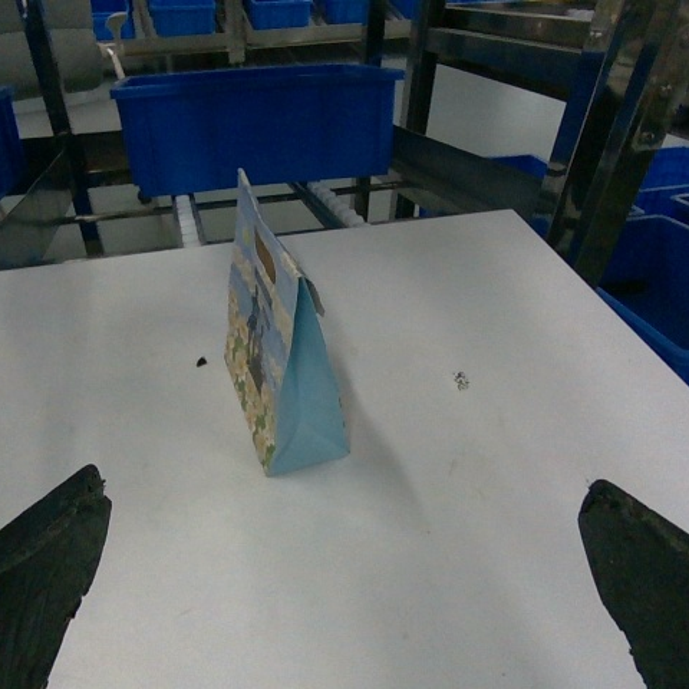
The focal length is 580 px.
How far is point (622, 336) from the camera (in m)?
0.474
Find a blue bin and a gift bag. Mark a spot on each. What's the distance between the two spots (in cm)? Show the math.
Blue bin: pixel (210, 121), depth ≈ 91.0 cm
Gift bag: pixel (276, 358), depth ≈ 33.4 cm
Offset across the image ≈ 39.5 cm
Depth offset = 91.0 - 33.4 = 57.6 cm
Total distance = √(offset across the image² + depth offset²) = √(39.5² + 57.6²) = 69.8 cm
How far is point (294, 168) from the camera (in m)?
0.981
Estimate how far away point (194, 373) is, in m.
0.441
